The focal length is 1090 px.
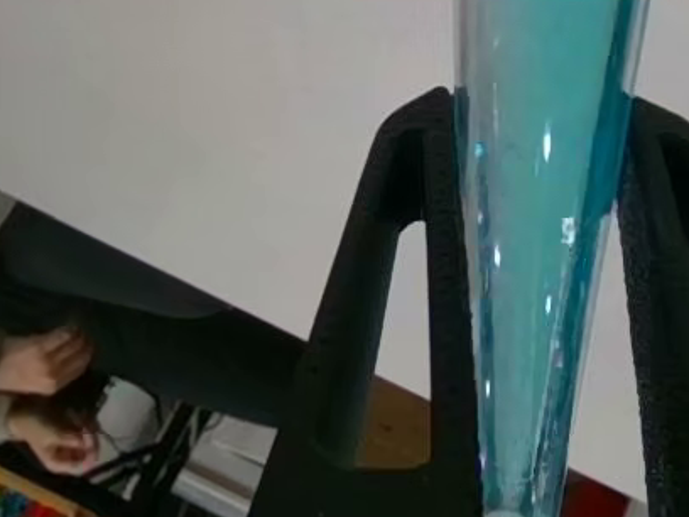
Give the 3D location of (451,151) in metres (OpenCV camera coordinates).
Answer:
(0.012, -0.012, 0.120)

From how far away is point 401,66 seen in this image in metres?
0.302

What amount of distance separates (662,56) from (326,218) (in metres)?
0.189

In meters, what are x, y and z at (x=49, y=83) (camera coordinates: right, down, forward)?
(-0.112, -0.068, 0.426)

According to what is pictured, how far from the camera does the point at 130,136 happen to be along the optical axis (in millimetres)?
433

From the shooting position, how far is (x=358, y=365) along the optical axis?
9.7 centimetres

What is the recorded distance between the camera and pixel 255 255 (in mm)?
482

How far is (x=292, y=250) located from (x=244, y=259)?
0.043m

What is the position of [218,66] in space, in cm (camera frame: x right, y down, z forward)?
(-3.9, -6.2, 35.0)

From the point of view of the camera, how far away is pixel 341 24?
29.8 cm

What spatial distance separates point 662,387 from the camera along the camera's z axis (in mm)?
91

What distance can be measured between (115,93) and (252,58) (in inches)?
3.45

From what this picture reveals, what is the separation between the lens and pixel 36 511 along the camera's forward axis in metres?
2.197

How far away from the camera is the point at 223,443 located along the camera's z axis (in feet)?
8.945

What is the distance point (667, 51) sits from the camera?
0.803 feet
